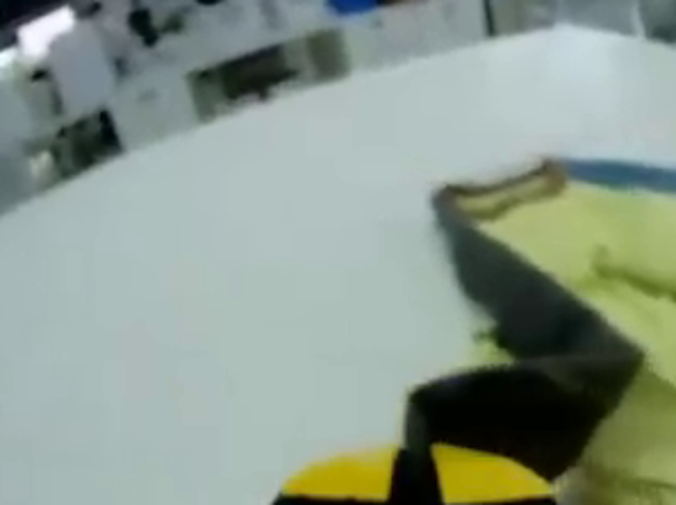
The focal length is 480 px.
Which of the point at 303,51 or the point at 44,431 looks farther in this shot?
the point at 303,51

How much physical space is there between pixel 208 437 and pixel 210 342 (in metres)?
0.098

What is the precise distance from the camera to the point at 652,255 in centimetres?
28.9

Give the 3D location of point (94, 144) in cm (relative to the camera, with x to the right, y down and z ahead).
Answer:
(-150.3, -63.6, 263.9)

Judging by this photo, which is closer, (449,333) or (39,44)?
(449,333)

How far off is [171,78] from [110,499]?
2152mm

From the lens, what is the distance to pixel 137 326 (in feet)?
1.388

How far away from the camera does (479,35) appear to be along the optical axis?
7.619 feet

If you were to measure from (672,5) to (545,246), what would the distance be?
349.4 centimetres

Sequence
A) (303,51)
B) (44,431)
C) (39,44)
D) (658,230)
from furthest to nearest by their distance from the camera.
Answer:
1. (39,44)
2. (303,51)
3. (44,431)
4. (658,230)

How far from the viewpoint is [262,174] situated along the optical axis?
2.108 ft

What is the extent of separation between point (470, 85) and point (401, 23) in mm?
1661

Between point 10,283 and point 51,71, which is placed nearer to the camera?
point 10,283

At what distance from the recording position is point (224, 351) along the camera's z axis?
36.5 cm

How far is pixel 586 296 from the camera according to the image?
0.993ft

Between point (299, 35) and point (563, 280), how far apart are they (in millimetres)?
2184

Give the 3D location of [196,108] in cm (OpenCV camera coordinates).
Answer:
(-70.8, -69.7, 224.2)

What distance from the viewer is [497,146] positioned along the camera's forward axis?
545 mm

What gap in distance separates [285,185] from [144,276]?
0.675 feet

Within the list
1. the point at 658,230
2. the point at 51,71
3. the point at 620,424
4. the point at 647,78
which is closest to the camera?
the point at 620,424

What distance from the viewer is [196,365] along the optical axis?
0.360 meters

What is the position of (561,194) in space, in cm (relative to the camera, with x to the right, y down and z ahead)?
(20.8, -5.5, 41.9)

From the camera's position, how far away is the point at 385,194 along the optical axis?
1.676 feet
